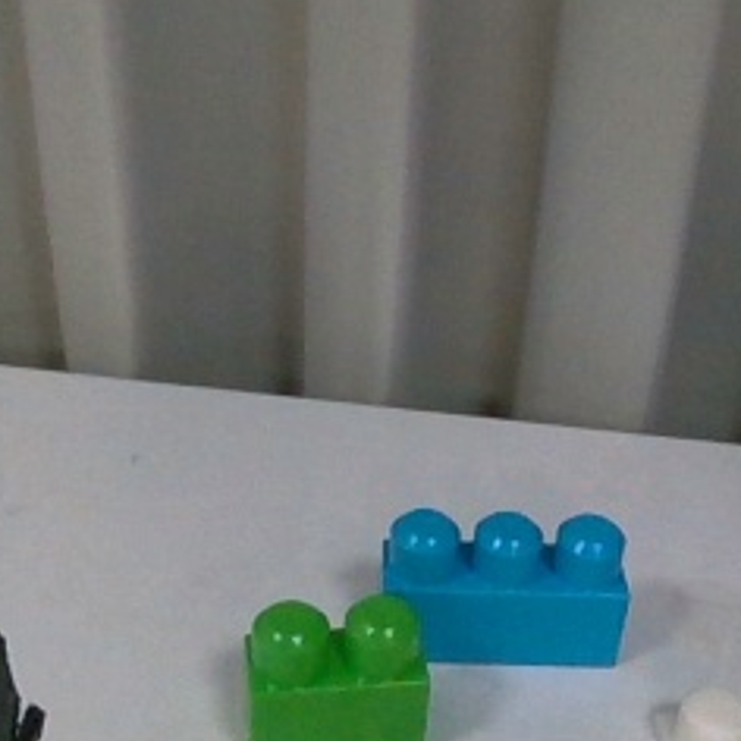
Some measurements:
Wedging a spacer between the green two-stud brick at (337, 682) and the blue three-stud brick at (507, 588), should it be placed just right or left of the green two-stud brick at (337, 682) in the image?
Answer:
right
Does nudging the green two-stud brick at (337, 682) on its left side, as the camera sees it, move it closer or farther, relative to the blue three-stud brick at (507, 588)?
Answer:
closer
